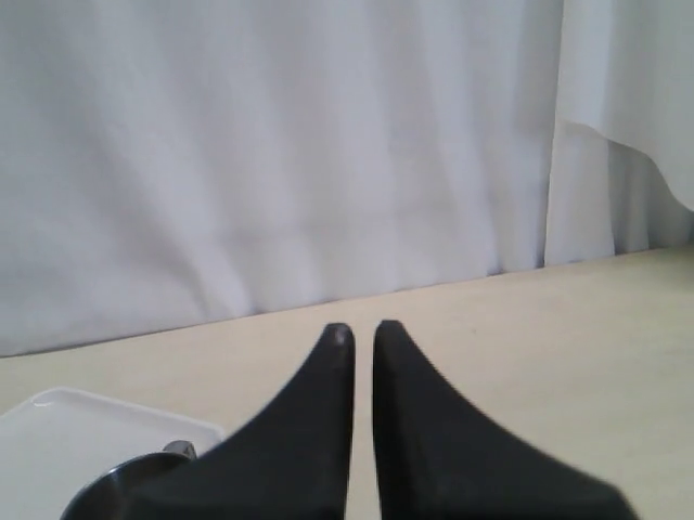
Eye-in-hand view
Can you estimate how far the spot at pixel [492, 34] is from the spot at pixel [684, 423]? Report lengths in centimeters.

45.2cm.

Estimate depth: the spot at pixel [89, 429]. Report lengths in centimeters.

53.0cm.

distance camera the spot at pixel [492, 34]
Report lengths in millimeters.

638mm.

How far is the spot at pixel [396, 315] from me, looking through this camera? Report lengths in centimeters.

67.9cm.

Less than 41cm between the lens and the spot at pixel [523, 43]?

No.

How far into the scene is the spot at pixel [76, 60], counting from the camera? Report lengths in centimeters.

59.5cm.

